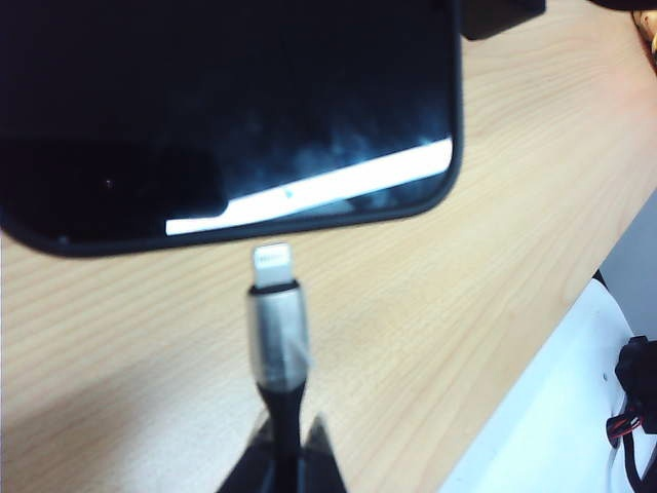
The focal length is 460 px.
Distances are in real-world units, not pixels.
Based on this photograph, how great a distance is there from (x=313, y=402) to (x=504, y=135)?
24.2cm

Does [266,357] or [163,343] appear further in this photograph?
[163,343]

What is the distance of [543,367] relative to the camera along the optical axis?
0.939 ft

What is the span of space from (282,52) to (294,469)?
70 mm

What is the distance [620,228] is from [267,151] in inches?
17.27

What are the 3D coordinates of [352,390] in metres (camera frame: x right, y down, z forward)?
(0.006, 0.058, 0.189)

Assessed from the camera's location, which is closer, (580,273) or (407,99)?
(407,99)

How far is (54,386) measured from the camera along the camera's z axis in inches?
4.98

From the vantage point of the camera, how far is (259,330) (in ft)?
0.27

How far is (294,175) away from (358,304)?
5.25 inches

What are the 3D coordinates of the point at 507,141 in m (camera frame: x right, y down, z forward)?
(0.120, -0.075, 0.330)

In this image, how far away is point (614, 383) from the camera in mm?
338

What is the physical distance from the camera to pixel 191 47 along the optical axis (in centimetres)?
6.9

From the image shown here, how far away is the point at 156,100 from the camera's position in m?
0.07

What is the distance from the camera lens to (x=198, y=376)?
15.1cm

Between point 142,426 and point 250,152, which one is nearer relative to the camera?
point 250,152

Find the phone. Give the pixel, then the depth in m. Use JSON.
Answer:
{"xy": [227, 112], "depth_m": 0.071}

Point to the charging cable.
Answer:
(278, 339)

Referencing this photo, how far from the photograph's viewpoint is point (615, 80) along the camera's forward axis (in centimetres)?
53.6
